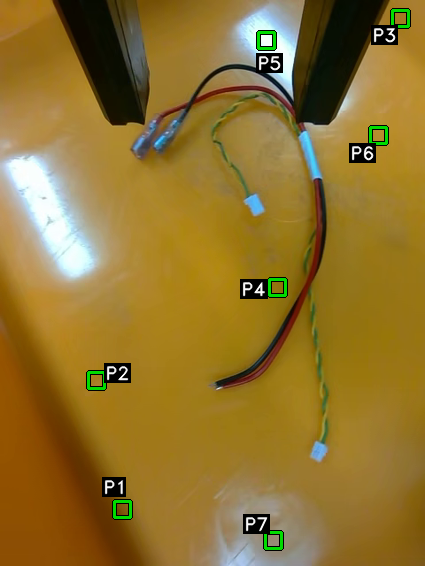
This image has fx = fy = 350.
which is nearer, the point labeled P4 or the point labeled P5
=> The point labeled P4.
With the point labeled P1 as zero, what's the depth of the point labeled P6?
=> Around 3.4cm.
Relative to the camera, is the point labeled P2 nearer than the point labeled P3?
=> Yes.
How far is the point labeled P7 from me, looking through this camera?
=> Around 12.0cm.
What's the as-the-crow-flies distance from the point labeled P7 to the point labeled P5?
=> Around 21.8cm.
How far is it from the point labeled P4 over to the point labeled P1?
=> Around 10.0cm.
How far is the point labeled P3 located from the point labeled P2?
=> Around 22.4cm.
